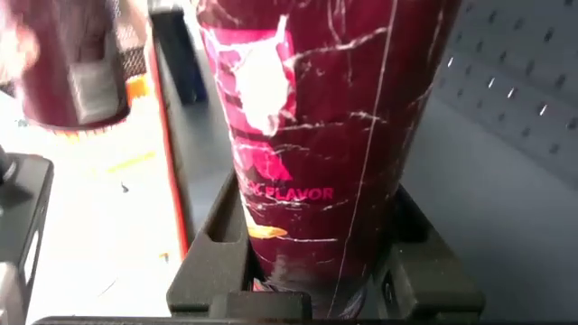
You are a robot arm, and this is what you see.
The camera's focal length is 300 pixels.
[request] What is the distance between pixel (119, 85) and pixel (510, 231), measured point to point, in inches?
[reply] 12.3 in.
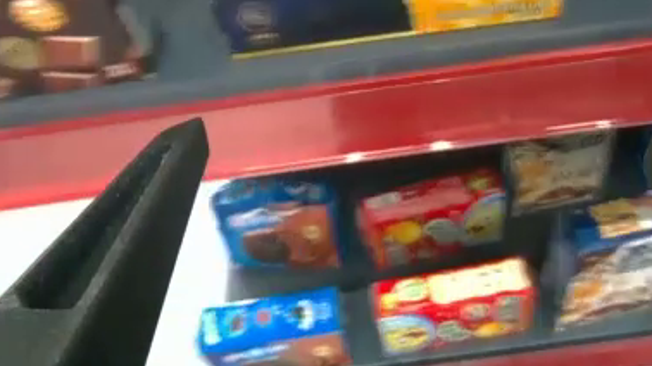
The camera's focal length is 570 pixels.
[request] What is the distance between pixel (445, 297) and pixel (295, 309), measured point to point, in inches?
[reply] 5.2 in.
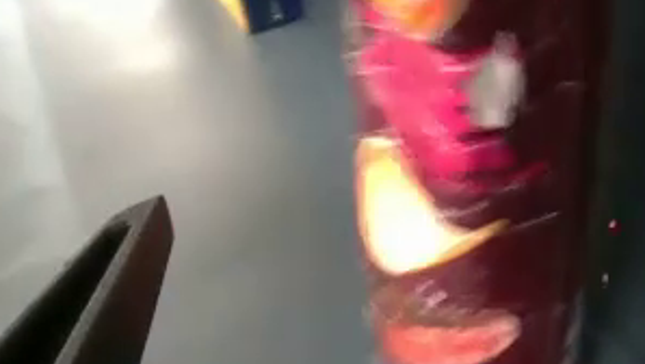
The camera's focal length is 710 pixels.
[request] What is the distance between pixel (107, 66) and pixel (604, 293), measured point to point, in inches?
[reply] 12.3 in.
